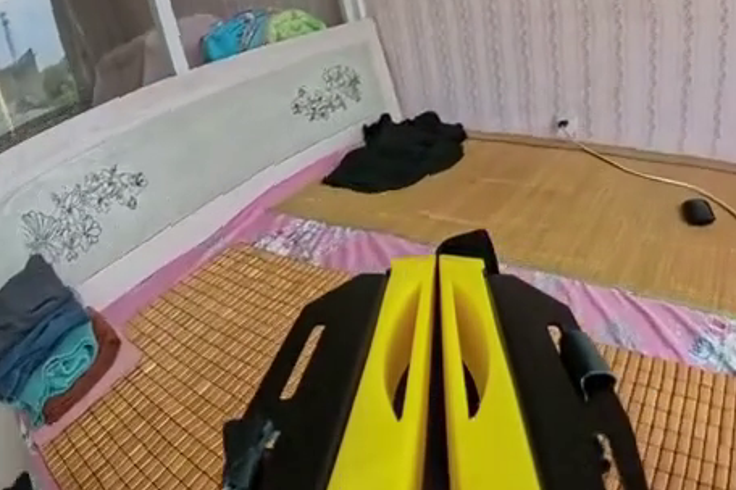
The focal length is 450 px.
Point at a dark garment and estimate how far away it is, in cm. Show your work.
Position in the image: (405, 153)
Opposite edges: (345, 155), (462, 150)
Size in the image = √((462 - 345)² + (155 - 150)²) = 117 px
Physical size ≈ 45.1 cm
Distance from the camera = focal length · physical size / size in the image = 450 · 45.1 / 117 = 173.5 cm
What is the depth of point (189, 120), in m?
1.300
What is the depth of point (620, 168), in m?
1.492
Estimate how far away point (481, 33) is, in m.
1.776
